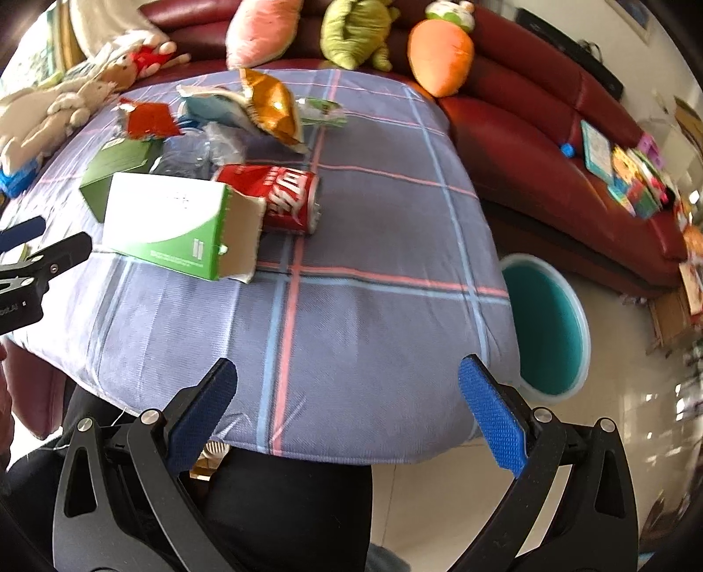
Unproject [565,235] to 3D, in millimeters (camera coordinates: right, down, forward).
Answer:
(724, -164, 670)

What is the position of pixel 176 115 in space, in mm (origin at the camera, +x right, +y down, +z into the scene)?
(-308, -304, 343)

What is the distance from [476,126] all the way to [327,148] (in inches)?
22.38

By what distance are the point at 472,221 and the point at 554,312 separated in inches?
10.60

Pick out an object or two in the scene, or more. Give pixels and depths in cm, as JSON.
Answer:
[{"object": "teal bin", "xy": [549, 324], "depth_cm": 38.8}]

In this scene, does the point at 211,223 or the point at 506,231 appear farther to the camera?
the point at 506,231

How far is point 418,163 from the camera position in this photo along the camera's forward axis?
0.33m

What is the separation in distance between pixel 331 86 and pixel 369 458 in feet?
1.99

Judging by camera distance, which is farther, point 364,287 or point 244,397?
point 364,287

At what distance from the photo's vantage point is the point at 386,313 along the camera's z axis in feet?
0.70

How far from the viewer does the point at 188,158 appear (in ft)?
0.69

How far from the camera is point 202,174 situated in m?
0.22

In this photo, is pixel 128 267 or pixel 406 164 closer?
pixel 128 267

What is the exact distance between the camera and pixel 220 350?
0.588 ft

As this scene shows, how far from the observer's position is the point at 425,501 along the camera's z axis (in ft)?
1.66

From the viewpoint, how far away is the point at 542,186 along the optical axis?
1.869ft

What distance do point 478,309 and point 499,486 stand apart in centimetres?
71.5

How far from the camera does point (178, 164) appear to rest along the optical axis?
0.20 metres
